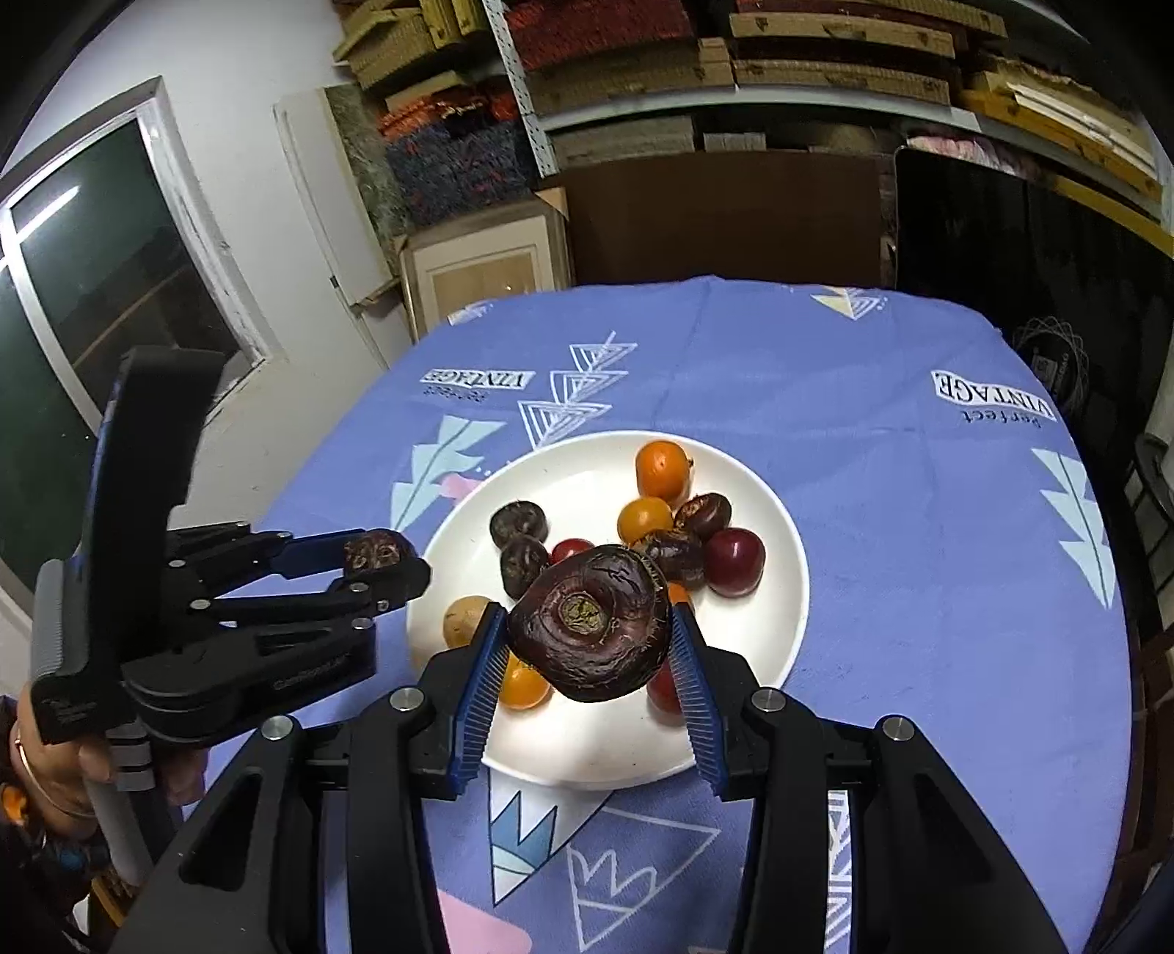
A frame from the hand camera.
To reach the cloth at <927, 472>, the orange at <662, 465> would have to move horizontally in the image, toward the right.
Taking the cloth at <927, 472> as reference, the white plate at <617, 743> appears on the left side in the photo.
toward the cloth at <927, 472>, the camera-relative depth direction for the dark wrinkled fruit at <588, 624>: farther
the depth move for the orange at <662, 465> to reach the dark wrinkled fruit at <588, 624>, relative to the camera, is closer
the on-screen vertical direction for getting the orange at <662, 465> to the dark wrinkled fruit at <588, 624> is down
